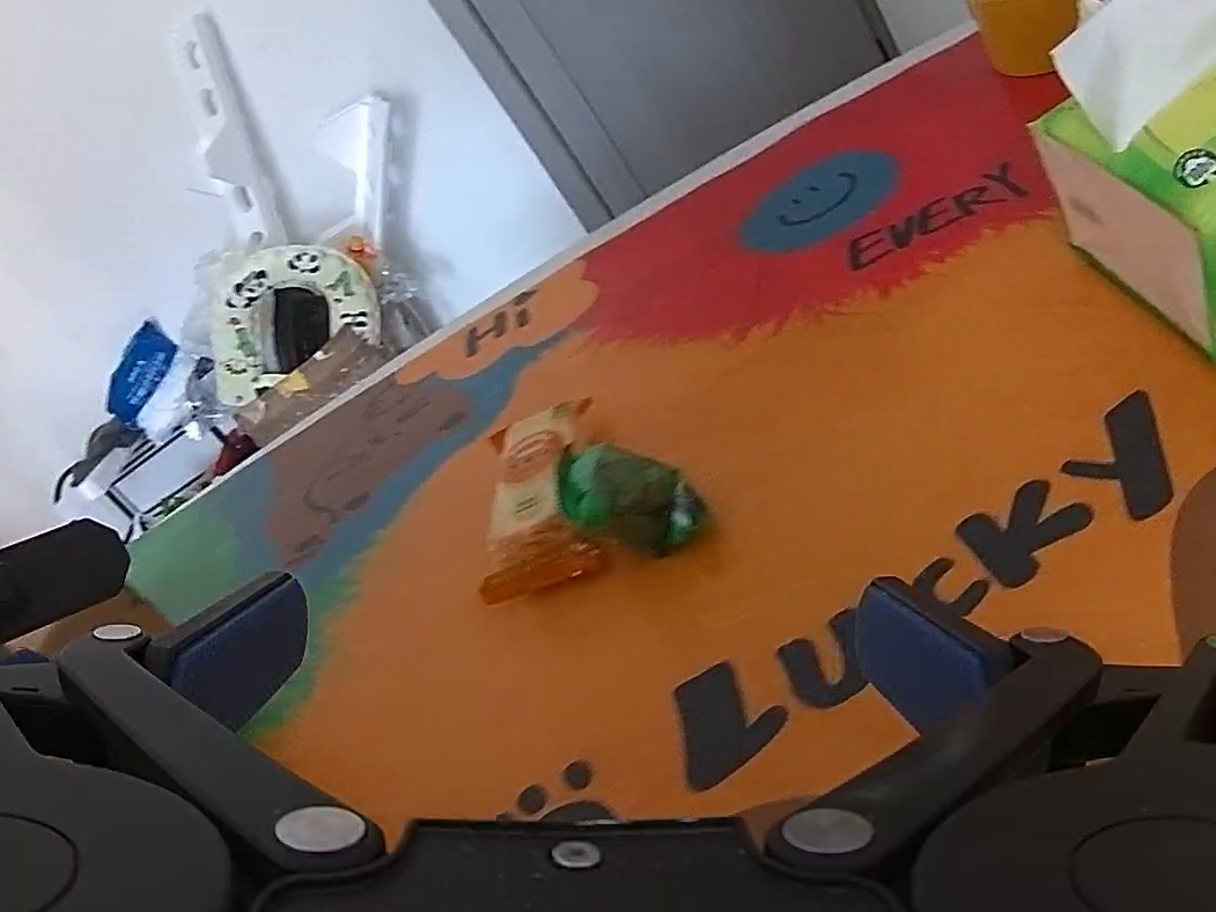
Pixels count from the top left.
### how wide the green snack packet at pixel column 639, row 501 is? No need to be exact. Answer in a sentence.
Edge to edge, the green snack packet at pixel column 639, row 501 spans 3 cm.

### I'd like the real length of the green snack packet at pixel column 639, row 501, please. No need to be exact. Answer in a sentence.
The longest side of the green snack packet at pixel column 639, row 501 is approximately 5 cm.

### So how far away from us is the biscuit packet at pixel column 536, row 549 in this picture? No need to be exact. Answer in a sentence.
The picture puts the biscuit packet at pixel column 536, row 549 at a depth of 31 cm.

